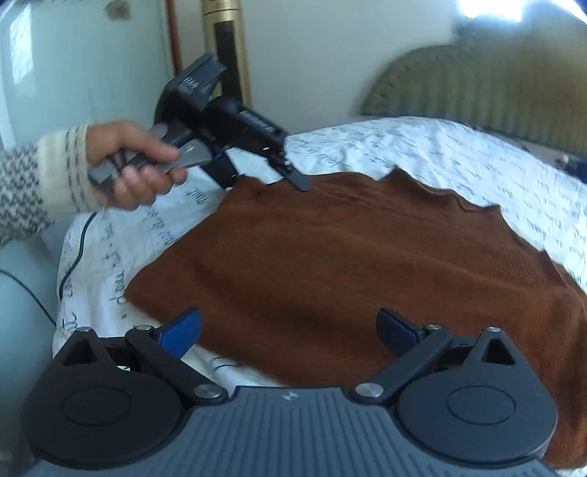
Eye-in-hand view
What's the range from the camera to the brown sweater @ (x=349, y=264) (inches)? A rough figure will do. 9 in
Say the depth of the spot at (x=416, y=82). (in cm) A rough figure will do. 81 cm
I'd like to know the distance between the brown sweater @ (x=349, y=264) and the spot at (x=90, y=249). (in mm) 297 mm
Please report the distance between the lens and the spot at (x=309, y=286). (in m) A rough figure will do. 0.20 m
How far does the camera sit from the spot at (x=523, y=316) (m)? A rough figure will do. 0.16 m
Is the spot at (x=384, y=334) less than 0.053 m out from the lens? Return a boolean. false
